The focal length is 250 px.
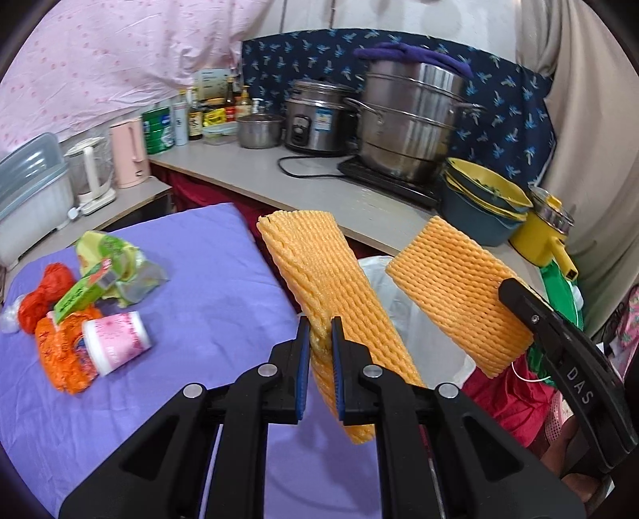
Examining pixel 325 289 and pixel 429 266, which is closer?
pixel 325 289

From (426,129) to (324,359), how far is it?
55.8 cm

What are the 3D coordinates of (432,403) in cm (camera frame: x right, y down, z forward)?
(3.6, 4.7, 6.4)

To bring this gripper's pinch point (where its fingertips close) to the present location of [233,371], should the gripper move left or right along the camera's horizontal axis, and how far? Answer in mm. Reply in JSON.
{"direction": "left", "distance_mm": 104}

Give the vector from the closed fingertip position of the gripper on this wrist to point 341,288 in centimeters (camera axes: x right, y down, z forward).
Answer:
(1.3, -1.7, 1.2)

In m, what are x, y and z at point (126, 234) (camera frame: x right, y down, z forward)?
(-0.428, -0.054, 0.414)

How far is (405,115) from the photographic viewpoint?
1.522 ft

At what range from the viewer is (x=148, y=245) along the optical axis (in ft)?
1.308

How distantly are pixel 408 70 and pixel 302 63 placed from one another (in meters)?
0.665

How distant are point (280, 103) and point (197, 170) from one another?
26.16 inches

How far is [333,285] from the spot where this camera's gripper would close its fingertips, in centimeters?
2.3

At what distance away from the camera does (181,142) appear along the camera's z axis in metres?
0.830

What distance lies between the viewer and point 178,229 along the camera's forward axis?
0.450m

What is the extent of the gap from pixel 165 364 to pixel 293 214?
257 millimetres

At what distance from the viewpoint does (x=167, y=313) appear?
300 millimetres

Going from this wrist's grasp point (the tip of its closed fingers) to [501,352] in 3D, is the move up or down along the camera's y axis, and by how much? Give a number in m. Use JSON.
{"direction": "down", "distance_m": 0.030}

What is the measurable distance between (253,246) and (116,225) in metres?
0.487

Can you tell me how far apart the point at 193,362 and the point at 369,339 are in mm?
235

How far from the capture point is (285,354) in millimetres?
91

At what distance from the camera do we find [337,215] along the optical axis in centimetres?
48.7

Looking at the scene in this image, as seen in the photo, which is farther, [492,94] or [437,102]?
[492,94]

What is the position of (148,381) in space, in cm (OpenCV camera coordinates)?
(-21.0, 14.9, 21.8)

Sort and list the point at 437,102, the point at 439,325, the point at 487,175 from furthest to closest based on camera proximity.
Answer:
the point at 487,175
the point at 437,102
the point at 439,325

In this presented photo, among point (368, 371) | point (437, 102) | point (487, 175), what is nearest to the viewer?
point (368, 371)

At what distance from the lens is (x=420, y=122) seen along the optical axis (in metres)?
0.465

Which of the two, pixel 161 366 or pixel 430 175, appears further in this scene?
pixel 430 175

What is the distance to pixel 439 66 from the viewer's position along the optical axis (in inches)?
14.47
